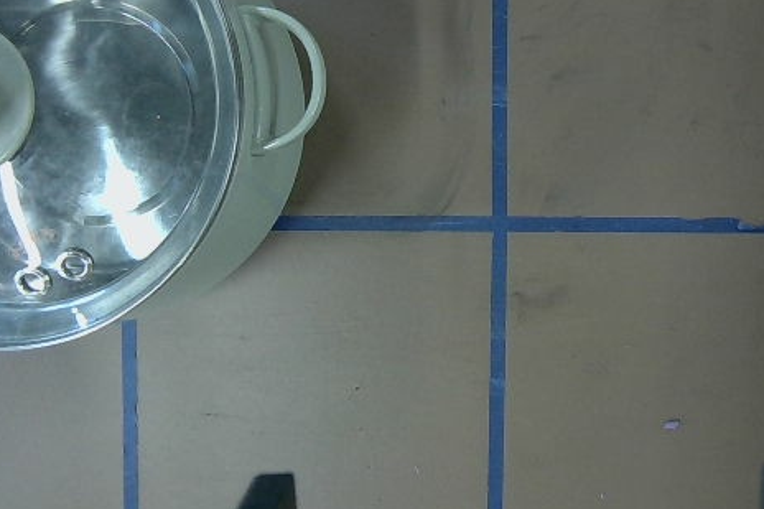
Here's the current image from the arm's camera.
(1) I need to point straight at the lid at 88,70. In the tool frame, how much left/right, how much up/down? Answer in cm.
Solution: Left: 21.2 centimeters, up: 10.5 centimeters.
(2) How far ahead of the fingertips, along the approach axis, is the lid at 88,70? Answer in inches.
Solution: ~9.9 inches.
